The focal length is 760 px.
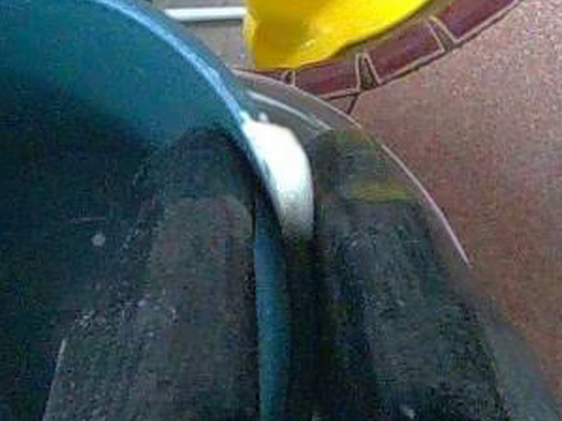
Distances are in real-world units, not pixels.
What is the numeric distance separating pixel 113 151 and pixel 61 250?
20 millimetres

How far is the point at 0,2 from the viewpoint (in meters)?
0.07

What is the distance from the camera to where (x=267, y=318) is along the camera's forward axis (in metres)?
0.07

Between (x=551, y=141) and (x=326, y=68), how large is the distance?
0.194ft

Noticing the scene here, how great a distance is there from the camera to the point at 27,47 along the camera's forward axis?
0.08 m

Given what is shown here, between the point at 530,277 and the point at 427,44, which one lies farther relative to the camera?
the point at 427,44

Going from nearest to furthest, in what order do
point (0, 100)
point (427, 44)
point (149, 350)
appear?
point (149, 350)
point (0, 100)
point (427, 44)

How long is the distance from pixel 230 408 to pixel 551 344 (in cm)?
12.9

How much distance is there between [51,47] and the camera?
3.32 inches

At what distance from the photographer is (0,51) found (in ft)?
0.28

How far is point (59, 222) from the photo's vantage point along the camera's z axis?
0.12m

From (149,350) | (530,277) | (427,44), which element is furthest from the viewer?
(427,44)

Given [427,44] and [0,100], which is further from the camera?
[427,44]

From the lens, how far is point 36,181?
0.12m

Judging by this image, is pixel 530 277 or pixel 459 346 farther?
pixel 530 277

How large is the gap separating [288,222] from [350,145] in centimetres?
1.1

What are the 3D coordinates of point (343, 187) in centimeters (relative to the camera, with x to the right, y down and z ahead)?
(0.5, -0.2, 6.8)

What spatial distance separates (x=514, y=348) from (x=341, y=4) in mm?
299

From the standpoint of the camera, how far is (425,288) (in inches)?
2.29

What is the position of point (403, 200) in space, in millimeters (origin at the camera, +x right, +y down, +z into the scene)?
(10, -1, 67)

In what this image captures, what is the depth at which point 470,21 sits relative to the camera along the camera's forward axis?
189 mm

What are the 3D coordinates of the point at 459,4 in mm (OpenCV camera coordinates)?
(45, -53, 195)
